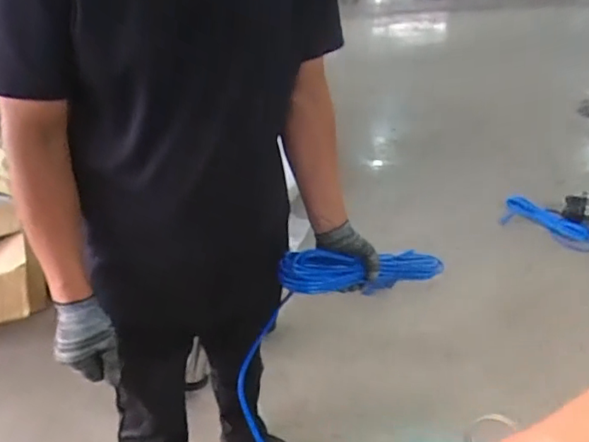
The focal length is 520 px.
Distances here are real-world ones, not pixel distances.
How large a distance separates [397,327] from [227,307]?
2.638 feet

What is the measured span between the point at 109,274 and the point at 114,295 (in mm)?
43

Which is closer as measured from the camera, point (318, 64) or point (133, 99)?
point (133, 99)

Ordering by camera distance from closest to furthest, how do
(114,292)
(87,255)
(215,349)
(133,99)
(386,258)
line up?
(133,99) → (87,255) → (114,292) → (386,258) → (215,349)

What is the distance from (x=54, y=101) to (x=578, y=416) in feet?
2.050

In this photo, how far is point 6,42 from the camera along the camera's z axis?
1.871 ft

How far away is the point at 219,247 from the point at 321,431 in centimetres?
73.6

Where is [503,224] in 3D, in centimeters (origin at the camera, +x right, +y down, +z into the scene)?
(80.5, 1.5, 200.4)

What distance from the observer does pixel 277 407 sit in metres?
1.436

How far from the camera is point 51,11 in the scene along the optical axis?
0.550 metres

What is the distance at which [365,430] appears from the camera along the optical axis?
4.903 ft

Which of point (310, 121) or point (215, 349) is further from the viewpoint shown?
point (215, 349)

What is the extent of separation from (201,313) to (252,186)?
250mm

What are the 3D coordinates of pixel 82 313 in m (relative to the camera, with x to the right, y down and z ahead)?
(-0.285, 0.125, 0.701)

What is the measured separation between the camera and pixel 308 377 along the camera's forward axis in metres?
1.528

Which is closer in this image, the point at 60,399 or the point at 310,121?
the point at 310,121

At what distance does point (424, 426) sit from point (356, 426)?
201mm

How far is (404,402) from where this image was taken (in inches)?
60.79

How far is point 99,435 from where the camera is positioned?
1.432m

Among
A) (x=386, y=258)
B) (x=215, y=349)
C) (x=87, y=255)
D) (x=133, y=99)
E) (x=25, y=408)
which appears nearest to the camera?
(x=133, y=99)

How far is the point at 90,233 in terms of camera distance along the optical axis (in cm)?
73.5

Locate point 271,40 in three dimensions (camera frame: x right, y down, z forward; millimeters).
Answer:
(-31, -244, 704)

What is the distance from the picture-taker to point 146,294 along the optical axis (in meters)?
0.886
